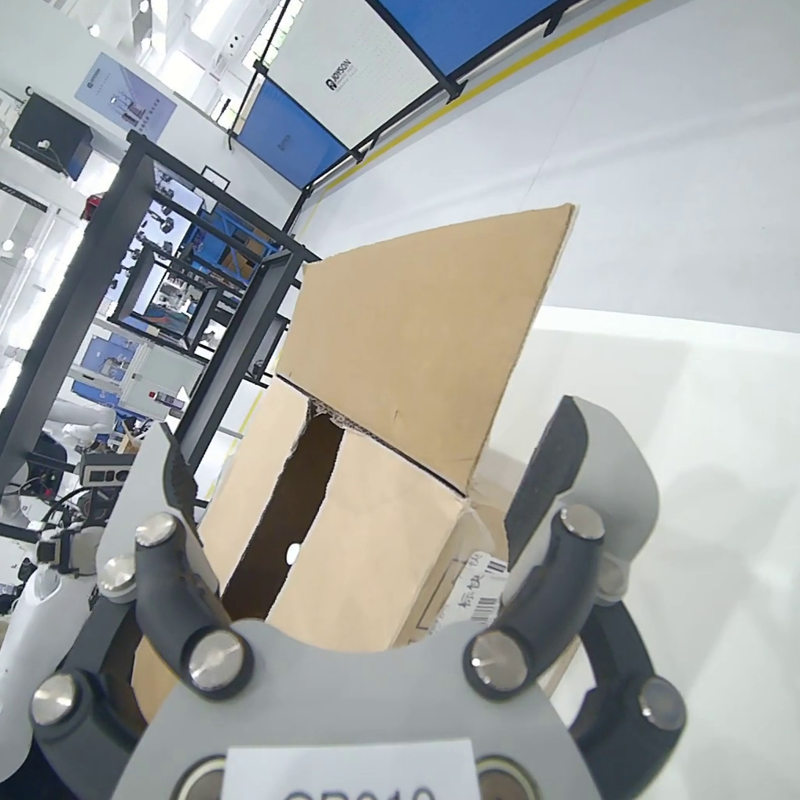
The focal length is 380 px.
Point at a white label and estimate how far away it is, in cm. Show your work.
Location: (413, 769)
Opposite edges: (225, 769), (475, 769)
Span in the image = 475 - 225 = 250 px
Actual span ≈ 3.1 cm
Depth = focal length * actual span / span in the image = 380 * 3.1 / 250 = 4.7 cm
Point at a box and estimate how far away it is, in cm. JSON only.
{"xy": [361, 453], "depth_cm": 21.5}
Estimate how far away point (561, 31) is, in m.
1.793
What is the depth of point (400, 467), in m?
0.187
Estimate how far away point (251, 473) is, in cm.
32.8
